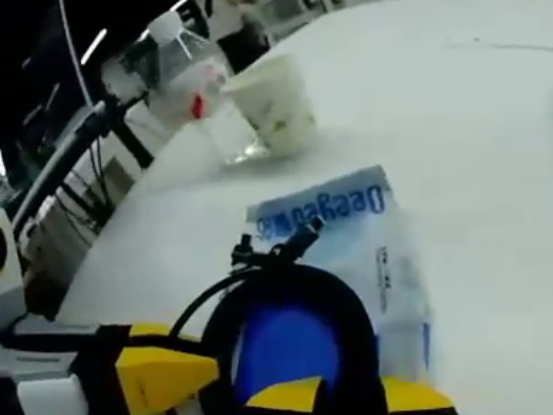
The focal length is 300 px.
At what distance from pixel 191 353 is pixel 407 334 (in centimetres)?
11.1

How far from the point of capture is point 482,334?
0.102 meters

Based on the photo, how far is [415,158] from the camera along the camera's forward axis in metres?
0.199

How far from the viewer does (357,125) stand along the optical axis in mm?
264

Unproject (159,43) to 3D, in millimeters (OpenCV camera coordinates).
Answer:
(-119, -156, 245)

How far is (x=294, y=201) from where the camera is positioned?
18.5cm

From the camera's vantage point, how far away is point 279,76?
8.75 inches

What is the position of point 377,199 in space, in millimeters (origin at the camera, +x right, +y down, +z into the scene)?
(55, -5, 161)

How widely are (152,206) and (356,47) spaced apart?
39.7 cm

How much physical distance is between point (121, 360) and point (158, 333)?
4.9cm

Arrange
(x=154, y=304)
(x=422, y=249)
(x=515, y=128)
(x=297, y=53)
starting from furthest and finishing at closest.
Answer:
1. (x=297, y=53)
2. (x=154, y=304)
3. (x=515, y=128)
4. (x=422, y=249)

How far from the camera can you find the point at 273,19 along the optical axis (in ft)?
7.920

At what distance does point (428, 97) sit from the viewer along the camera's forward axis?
24.8cm

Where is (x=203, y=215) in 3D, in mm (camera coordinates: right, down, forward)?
(-70, 6, 285)

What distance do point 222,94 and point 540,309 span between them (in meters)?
0.294

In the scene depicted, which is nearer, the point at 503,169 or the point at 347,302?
the point at 347,302

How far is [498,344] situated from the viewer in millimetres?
95

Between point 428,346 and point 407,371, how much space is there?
1.7cm

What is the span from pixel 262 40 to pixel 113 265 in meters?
3.089

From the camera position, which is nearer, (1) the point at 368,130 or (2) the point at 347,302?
(2) the point at 347,302

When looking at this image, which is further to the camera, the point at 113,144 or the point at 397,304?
the point at 113,144

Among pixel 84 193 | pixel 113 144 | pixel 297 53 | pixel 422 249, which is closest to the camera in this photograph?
pixel 422 249

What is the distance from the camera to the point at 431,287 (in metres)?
0.131
